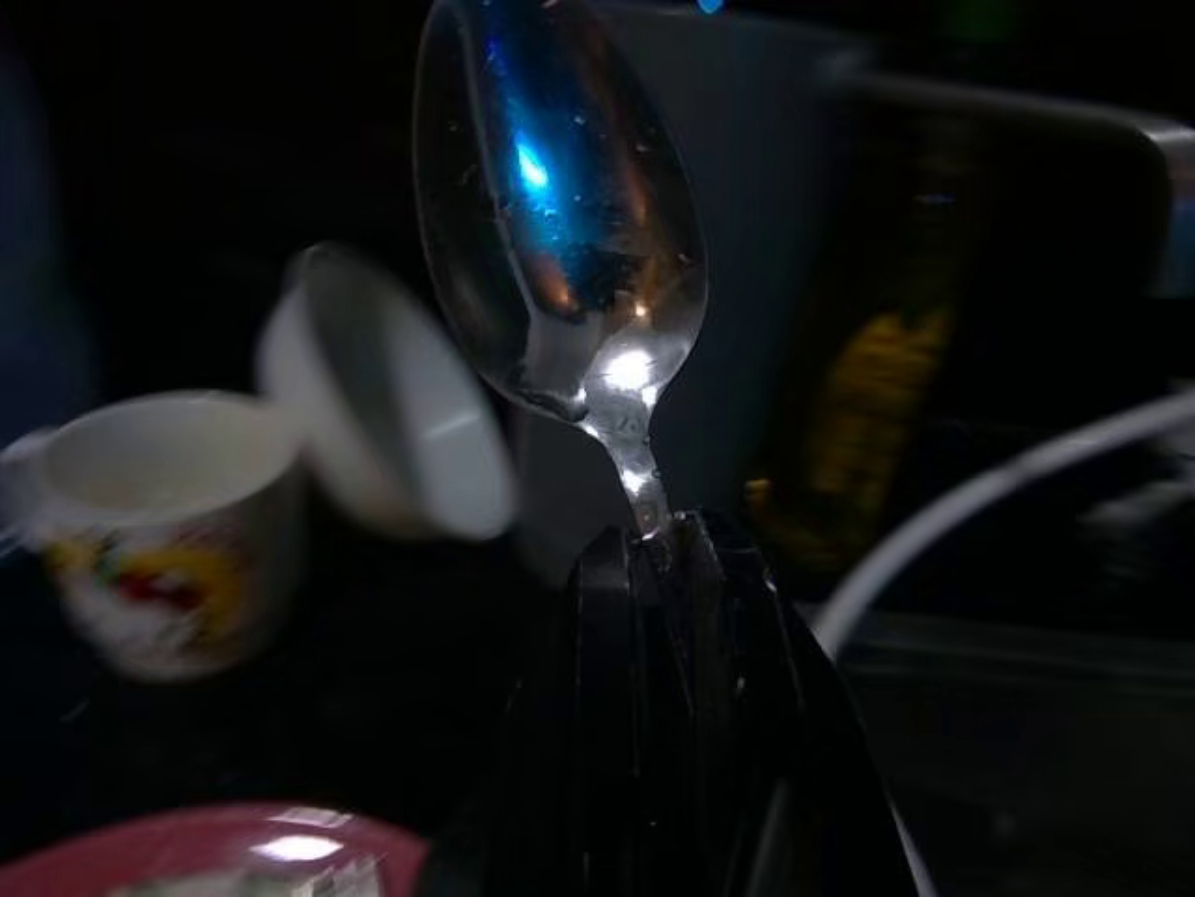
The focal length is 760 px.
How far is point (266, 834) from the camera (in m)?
0.210
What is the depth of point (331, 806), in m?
0.245
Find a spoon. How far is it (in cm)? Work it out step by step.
Location: (557, 219)
Endpoints: (435, 282), (702, 249)
Size in pixels = √((702 − 435)² + (282 − 249)²) = 269 px
True size ≈ 4.5 cm
Distance from the camera = focal length × true size / size in pixels = 760 × 4.5 / 269 = 12.7 cm
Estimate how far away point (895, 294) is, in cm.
32.8
